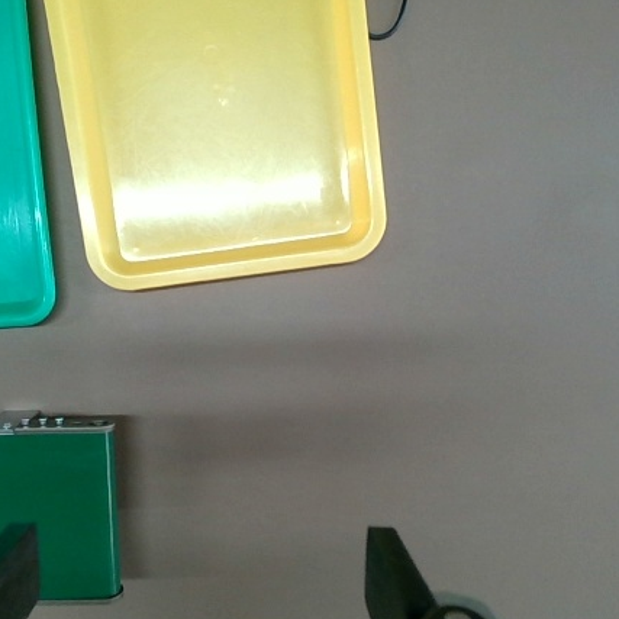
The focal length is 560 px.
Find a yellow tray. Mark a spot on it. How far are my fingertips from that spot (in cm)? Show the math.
Where the fingertips would meet: at (207, 539), depth ≈ 16.4 cm
Yellow tray: at (219, 105), depth ≈ 50.0 cm
Forward = object depth − fingertip depth = 50.0 − 16.4 = 33.6 cm
Right of the fingertips ≈ -1.1 cm
Down from the fingertips ≈ -26.6 cm
Distance = √(forward² + right² + down²) = √(33.6² + (-1.1)² + (-26.6)²) = 42.9 cm
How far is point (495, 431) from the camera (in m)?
0.541
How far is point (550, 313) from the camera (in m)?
0.526
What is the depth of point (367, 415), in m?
0.538
